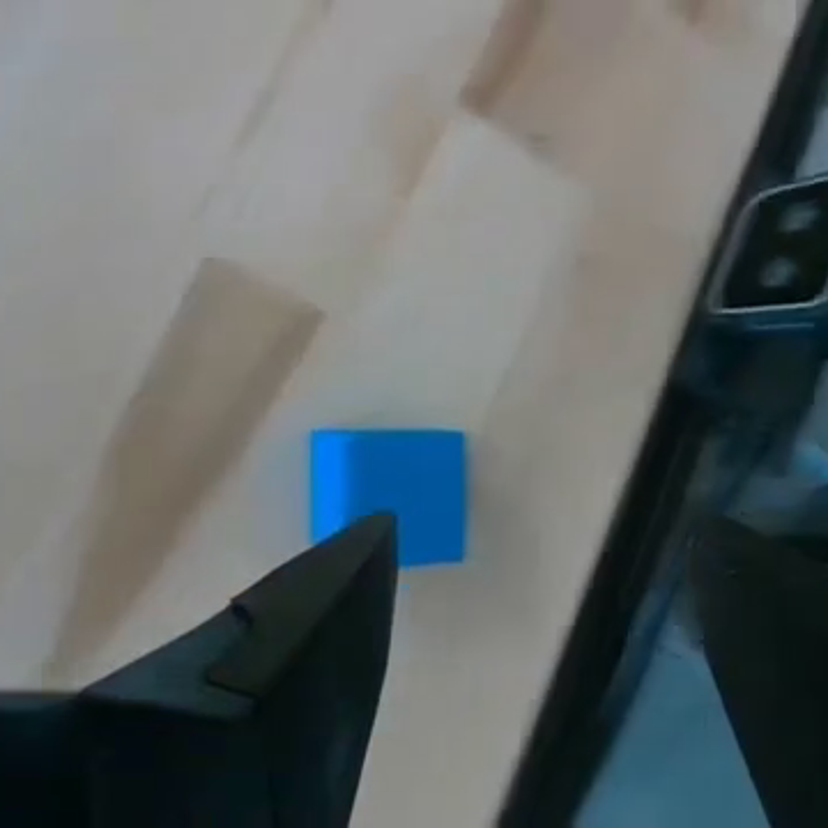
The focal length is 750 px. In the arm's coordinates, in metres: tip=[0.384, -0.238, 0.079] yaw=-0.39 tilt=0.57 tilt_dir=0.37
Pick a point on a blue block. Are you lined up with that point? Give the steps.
Blue block: pixel (382, 470)
Where the gripper would land: (418, 517)
Gap right in the picture ≈ -0.009 m
Gap up in the picture ≈ 0.011 m
Picture right, in the arm's axes = (cos(yaw), sin(yaw)) = (cos(-0.39), sin(-0.39)) = (0.925, -0.380)
Picture up, in the arm's axes = (-sin(yaw), cos(yaw)) = (0.380, 0.925)
Move = gap right * picture right + gap up * picture up = -0.009 * (0.925, -0.380) + 0.011 * (0.380, 0.925) = (-0.004, 0.014) m
Goal = tip + move = (0.384, -0.238) + (-0.004, 0.014) = (0.380, -0.224) m
Distance to move = sqrt((-0.004)^2 + 0.014^2) = 0.015 m
Lined up (within 0.02 m)? 0.015 < 0.02, so yes
